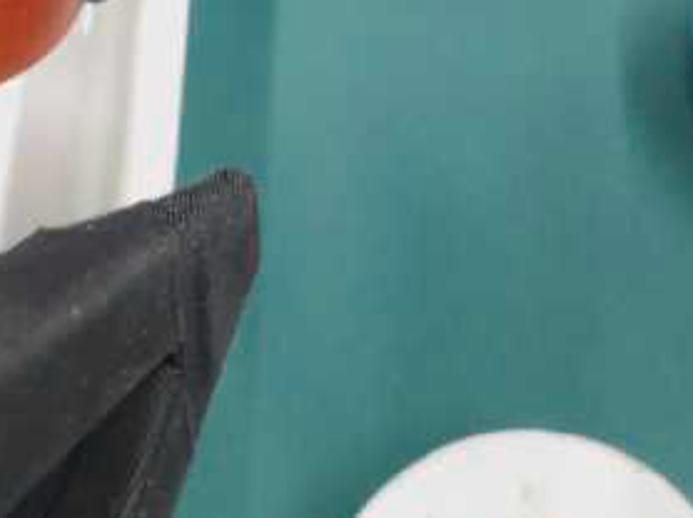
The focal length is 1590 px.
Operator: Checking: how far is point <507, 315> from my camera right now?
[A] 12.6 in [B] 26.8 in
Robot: [A] 12.6 in
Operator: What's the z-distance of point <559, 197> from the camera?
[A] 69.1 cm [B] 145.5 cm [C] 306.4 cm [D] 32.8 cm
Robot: [D] 32.8 cm
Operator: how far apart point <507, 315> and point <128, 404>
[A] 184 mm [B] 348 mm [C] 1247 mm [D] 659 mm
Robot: [A] 184 mm
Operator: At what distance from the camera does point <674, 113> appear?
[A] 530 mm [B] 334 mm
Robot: [B] 334 mm
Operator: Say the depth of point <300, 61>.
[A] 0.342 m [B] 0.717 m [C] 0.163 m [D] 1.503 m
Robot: [A] 0.342 m
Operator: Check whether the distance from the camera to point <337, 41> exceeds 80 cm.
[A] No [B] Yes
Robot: [A] No
